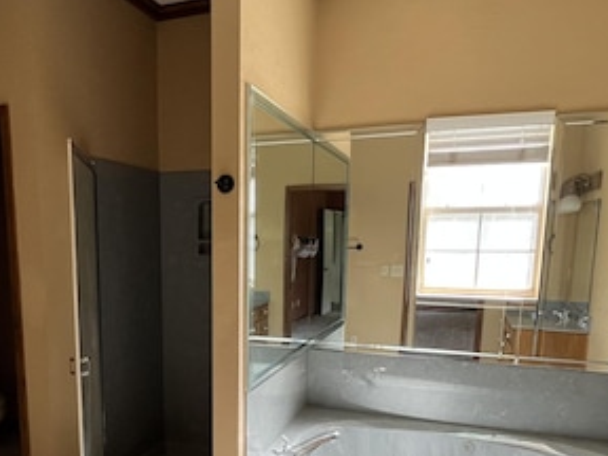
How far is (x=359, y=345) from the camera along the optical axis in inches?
118

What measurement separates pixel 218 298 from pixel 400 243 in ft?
4.06

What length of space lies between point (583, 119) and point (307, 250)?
137 centimetres

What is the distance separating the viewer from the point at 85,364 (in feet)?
6.81

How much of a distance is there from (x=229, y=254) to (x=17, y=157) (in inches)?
43.2

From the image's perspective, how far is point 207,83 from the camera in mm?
3351

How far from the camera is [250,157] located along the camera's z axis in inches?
88.4

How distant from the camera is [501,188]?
2.92 meters

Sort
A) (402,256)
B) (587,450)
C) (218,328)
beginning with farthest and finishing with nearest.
(402,256), (587,450), (218,328)

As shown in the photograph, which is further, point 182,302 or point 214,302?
point 182,302

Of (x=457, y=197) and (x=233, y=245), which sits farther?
(x=457, y=197)

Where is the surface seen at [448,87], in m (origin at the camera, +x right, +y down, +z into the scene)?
(0.66, -0.63, 2.92)

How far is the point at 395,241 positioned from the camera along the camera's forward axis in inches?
120

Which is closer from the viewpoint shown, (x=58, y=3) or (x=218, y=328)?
(x=218, y=328)

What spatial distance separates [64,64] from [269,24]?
97 cm

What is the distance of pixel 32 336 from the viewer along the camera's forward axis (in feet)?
7.81

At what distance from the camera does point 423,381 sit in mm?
2897

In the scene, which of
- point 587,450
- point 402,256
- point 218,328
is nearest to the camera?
point 218,328

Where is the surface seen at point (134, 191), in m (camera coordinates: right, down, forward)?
(-0.98, -0.19, 3.11)

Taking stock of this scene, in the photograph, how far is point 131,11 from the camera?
319cm

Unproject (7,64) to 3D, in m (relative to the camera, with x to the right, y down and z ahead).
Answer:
(-1.31, -0.70, 2.42)

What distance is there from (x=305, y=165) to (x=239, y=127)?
81cm

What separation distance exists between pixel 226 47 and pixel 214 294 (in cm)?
91
